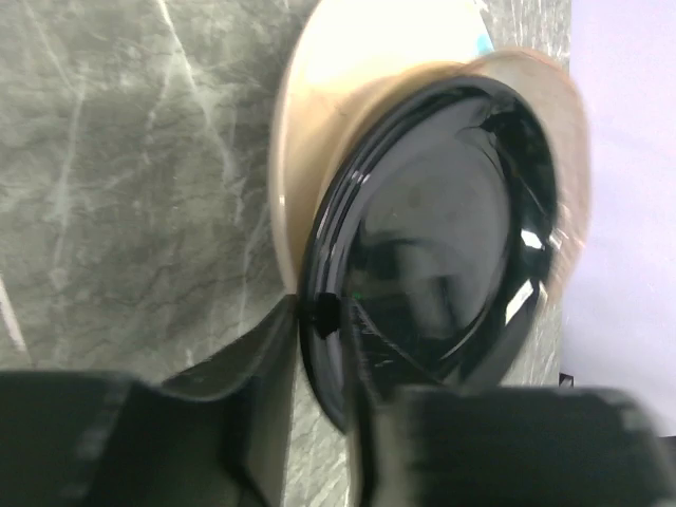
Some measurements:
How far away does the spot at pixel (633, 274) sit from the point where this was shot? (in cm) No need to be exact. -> 57 cm or so.
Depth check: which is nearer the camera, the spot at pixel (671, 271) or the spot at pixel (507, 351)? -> Pretty sure it's the spot at pixel (507, 351).
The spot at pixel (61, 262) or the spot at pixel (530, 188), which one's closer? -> Looks like the spot at pixel (61, 262).
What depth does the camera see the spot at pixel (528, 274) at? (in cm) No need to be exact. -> It's roughly 22 cm from the lens.
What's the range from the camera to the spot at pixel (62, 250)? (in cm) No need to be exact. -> 14 cm or so.
